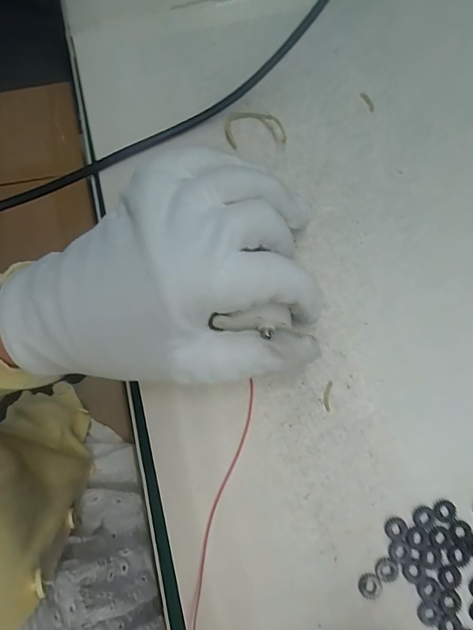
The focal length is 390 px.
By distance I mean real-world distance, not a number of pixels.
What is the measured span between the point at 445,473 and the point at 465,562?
0.134ft

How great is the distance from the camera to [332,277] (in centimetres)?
21.4

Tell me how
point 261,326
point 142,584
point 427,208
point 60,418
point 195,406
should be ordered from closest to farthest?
point 261,326 < point 195,406 < point 427,208 < point 142,584 < point 60,418

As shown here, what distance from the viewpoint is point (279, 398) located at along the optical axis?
7.96 inches

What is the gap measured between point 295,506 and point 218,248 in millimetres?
130

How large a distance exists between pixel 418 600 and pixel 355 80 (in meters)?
0.28

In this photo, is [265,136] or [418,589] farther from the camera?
[265,136]

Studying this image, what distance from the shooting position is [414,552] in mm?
189

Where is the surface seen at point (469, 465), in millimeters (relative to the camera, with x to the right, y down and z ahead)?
(116, 75, 195)

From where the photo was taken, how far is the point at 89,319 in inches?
6.56

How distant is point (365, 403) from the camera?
0.20 m

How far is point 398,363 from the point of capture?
0.669 ft

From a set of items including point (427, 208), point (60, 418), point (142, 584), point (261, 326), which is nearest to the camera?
point (261, 326)

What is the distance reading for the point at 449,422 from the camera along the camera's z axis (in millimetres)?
199

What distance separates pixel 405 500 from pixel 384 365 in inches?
2.61

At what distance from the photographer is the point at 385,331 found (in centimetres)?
20.6

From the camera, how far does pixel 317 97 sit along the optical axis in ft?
0.76

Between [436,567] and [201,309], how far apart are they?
167mm

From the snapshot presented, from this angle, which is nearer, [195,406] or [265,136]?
[195,406]

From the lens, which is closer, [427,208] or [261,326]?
[261,326]

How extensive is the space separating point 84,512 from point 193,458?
0.541 ft

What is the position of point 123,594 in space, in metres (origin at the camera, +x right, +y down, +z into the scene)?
(-0.074, 0.184, 0.257)

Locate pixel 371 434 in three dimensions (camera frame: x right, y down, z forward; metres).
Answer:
(0.069, 0.061, 0.199)
